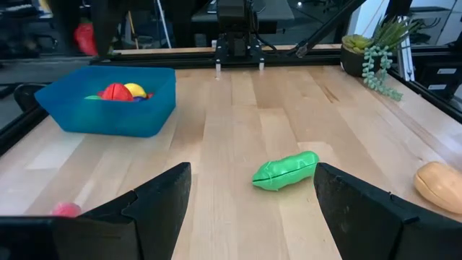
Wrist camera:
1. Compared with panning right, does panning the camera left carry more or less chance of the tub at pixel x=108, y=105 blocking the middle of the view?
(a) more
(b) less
a
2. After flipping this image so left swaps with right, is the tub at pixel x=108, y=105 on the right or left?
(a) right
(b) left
a
